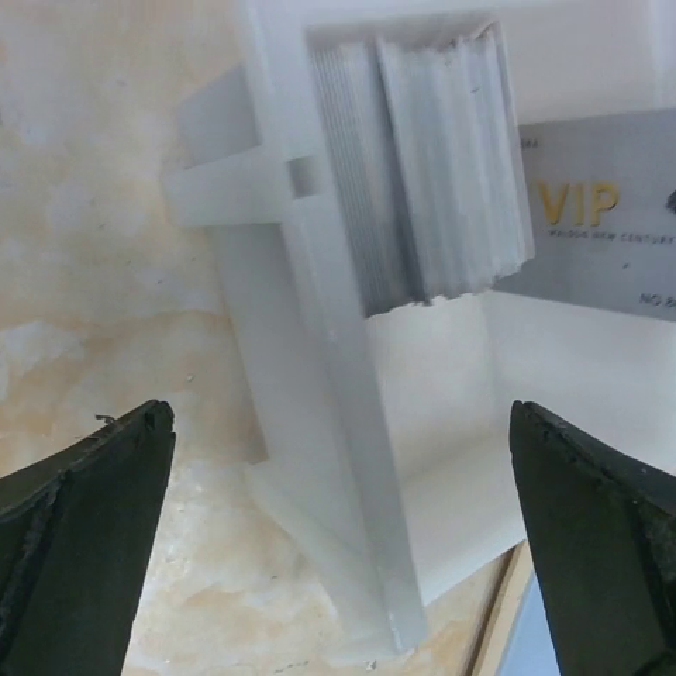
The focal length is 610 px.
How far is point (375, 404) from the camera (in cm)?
12.3
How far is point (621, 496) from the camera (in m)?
0.093
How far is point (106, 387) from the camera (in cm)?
17.3
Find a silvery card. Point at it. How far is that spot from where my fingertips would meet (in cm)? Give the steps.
Where the fingertips would meet: at (339, 417), depth ≈ 14.9 cm
Silvery card: at (634, 176), depth ≈ 15.3 cm
Forward = object depth - fingertip depth = 15.3 - 14.9 = 0.4 cm
Right of the fingertips ≈ 7.4 cm
Down from the fingertips ≈ -6.0 cm
Straight-line distance = sqrt(forward^2 + right^2 + down^2) = sqrt(0.4^2 + 7.4^2 + (-6.0)^2) = 9.5 cm
